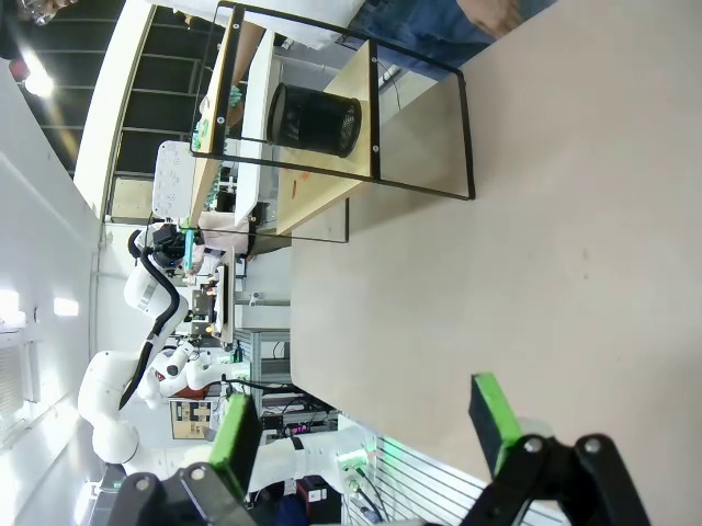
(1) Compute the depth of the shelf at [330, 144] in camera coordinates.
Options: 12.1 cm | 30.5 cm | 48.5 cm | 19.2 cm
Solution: 48.5 cm
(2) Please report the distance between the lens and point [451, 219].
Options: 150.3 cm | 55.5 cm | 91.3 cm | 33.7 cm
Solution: 55.5 cm
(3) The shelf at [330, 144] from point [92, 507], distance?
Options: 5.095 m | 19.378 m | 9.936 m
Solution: 5.095 m
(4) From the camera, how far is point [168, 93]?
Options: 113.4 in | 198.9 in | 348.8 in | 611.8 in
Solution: 198.9 in
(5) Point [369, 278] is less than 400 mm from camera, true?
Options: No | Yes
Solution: No
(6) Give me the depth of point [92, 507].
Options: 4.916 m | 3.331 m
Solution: 3.331 m
